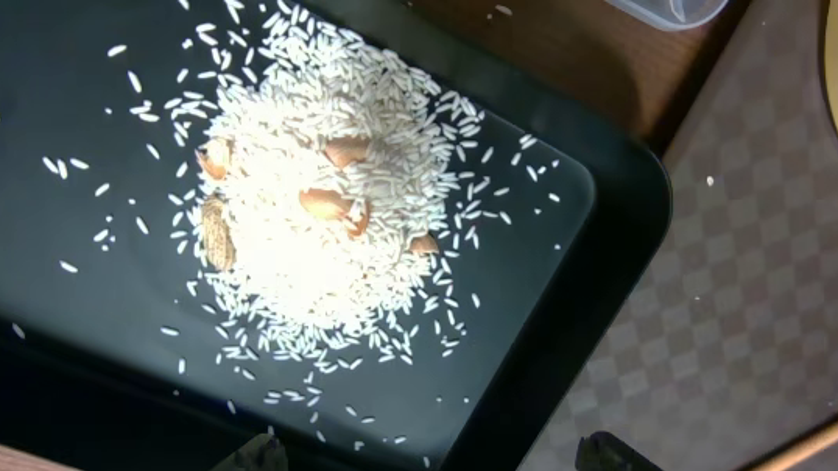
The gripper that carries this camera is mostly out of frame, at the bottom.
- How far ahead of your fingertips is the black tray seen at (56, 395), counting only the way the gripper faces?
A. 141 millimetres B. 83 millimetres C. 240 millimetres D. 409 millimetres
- B
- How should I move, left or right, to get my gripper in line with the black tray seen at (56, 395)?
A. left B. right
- A
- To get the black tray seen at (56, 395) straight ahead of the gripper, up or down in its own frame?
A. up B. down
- B
